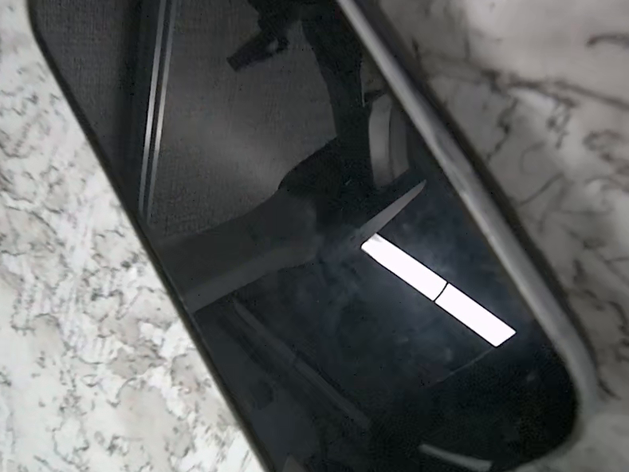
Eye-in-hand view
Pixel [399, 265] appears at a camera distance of 9.2 centimetres.
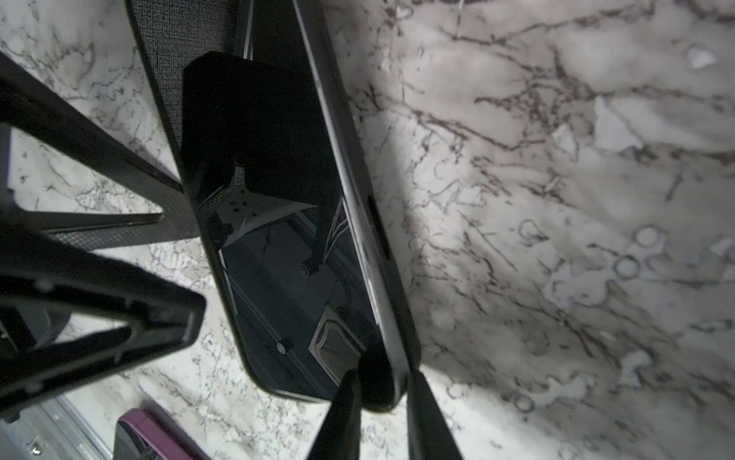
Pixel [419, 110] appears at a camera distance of 8.6 centimetres.
